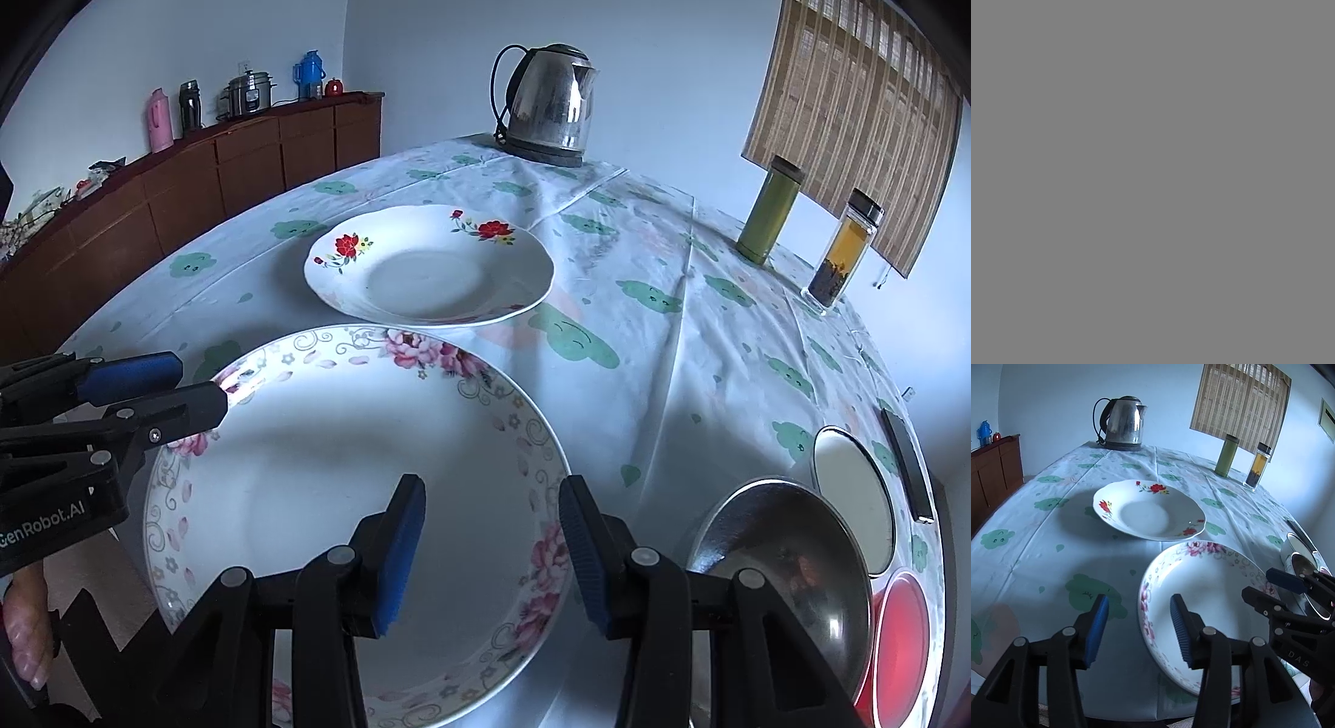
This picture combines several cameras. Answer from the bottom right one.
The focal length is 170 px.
1. What's the z-distance of the pink-flowered plate seen at 1202,602 from the camera?
179 millimetres.
2. How far is the table seen at 1037,538 from me, looking through this camera?
200 millimetres.
3. Depth of pixel 1194,452 minus depth of the red-flowered plate seen at 1149,509?
1480 millimetres.
